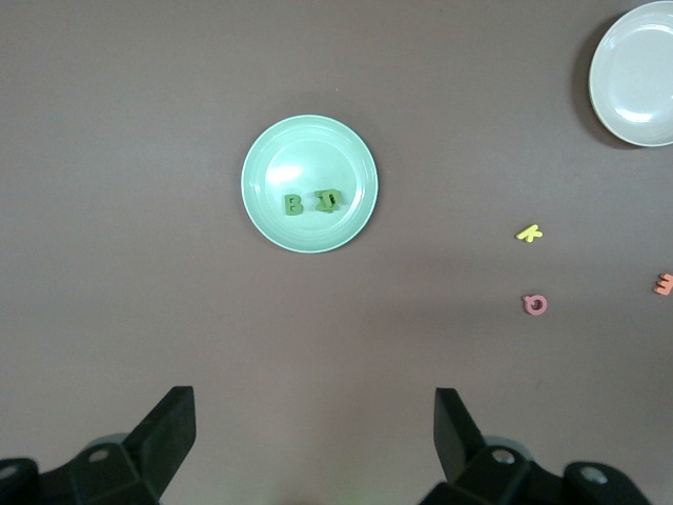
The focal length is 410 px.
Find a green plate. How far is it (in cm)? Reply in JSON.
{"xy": [309, 181], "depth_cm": 61.7}
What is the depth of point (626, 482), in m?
0.10
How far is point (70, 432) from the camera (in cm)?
67.0
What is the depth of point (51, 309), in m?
0.64
